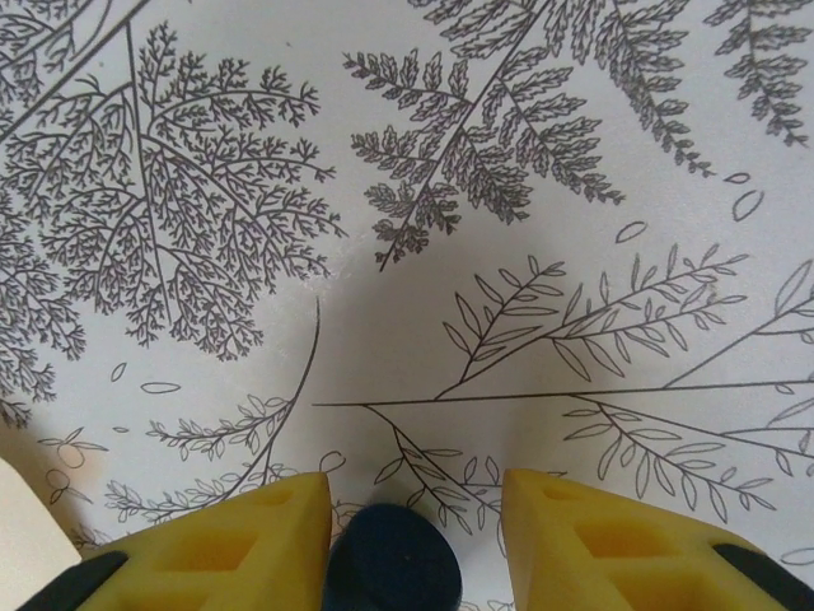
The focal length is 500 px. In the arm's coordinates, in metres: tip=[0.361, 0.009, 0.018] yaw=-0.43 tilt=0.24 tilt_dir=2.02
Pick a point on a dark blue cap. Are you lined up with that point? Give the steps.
Dark blue cap: pixel (392, 561)
Spot straight below the gripper: (422, 474)
Error right in the picture ≈ -0.004 m
Error up in the picture ≈ -0.011 m
Picture right, in the arm's axes = (cos(yaw), sin(yaw)) = (cos(-0.43), sin(-0.43)) = (0.909, -0.417)
Picture up, in the arm's axes = (-sin(yaw), cos(yaw)) = (0.417, 0.909)
Move = error right × picture right + error up × picture up = -0.004 × (0.909, -0.417) + (-0.011) × (0.417, 0.909) = (-0.008, -0.008) m
Goal = tip + move = (0.361, 0.009) + (-0.008, -0.008) = (0.353, 0.001) m
Length of the move = √((-0.008)² + (-0.008)²) = 0.011 m
Lined up (within 0.02 m)? 0.011 < 0.02, so yes
